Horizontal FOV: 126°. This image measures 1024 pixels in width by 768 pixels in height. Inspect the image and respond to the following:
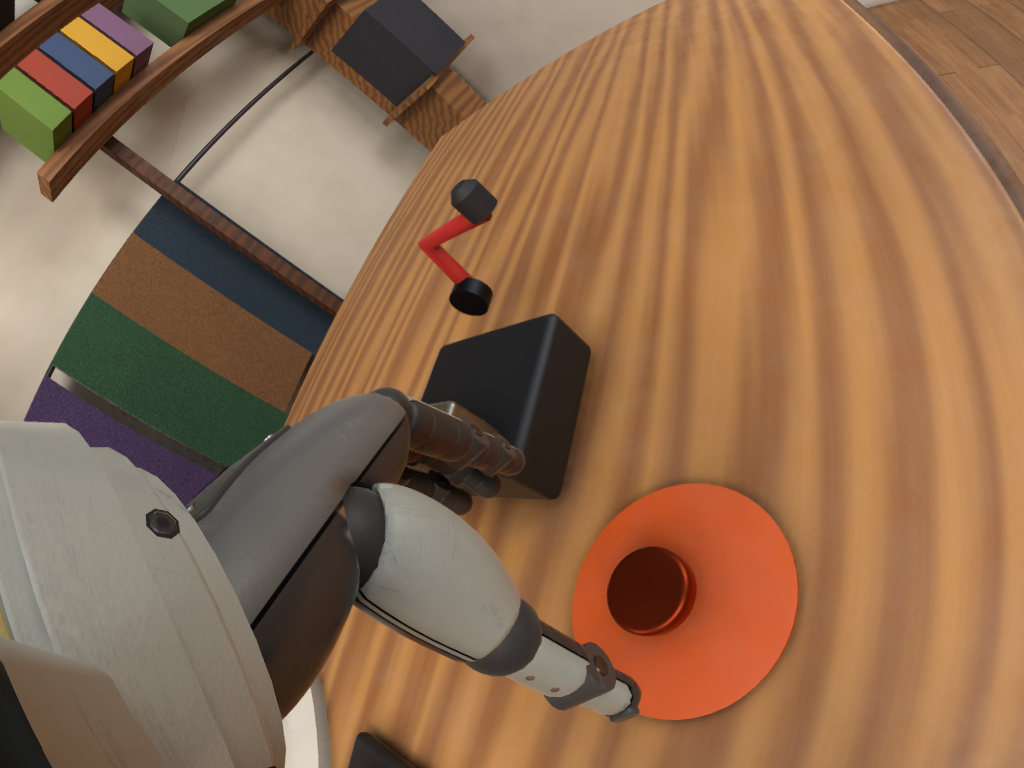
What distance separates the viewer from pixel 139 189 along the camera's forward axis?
1229 mm

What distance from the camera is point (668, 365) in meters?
0.337

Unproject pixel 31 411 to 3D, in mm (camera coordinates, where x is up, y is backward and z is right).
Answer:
(-80, -834, -1402)

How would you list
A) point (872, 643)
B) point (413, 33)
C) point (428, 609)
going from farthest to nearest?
point (413, 33), point (872, 643), point (428, 609)

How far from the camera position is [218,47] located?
1.429 meters

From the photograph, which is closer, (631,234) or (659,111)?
(631,234)

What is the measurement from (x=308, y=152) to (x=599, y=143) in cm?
173.0

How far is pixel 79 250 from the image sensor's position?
106.3cm

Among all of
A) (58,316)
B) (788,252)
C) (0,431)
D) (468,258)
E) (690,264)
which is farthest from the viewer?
(58,316)

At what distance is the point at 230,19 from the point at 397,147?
1139 mm

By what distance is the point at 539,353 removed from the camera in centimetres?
35.0

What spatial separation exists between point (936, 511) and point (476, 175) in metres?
0.907

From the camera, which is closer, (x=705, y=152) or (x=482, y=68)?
(x=705, y=152)

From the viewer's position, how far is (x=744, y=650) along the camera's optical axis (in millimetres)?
192

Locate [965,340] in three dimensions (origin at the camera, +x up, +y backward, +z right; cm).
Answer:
(2.6, -18.2, 26.9)

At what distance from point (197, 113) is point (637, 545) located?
215.8 cm

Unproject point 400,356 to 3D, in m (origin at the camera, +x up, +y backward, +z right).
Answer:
(0.040, -0.662, -0.162)

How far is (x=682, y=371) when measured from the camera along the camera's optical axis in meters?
0.325

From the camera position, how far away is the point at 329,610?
5.6 centimetres

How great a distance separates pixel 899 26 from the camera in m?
1.174

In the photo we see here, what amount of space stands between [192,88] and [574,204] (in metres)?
1.941

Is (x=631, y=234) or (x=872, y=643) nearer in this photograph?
(x=872, y=643)

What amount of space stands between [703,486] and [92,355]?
158.1cm
